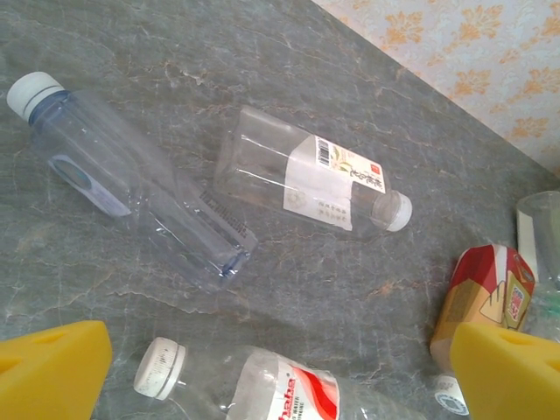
Query: Suppose you drive the end effector forward by 5 cm. Would you still come up short of the blue-labelled bottle at pixel column 131, row 201? Write 1 for yes and 0 for no.
Result: 1
Query: Is the gripper more to the left than the blue-labelled bottle at pixel column 131, row 201 is? Write 1 for yes and 0 for no.
Result: 0
Query: How far to the left or right of where the gripper is pointing is the white-labelled bottle at pixel column 306, row 179? [cm]
Result: right: 2.2 cm
Query: I'd like the distance from the camera to the white-labelled bottle at pixel column 306, row 179. [cm]
Result: 28.9 cm
Query: Along the hand's own axes, what displacement gets it to the red-and-white bottle at pixel column 262, row 389? [cm]
Result: left: 1.0 cm, down: 11.0 cm, forward: 6.5 cm
Query: Forward gap along the gripper's axis between gripper tips and the crushed orange bottle at pixel column 486, row 289? [cm]
Result: 20.6 cm
Query: Quick one: is the crushed orange bottle at pixel column 486, row 289 leftward of the tool tip? Write 1 for yes and 0 for no.
Result: 0
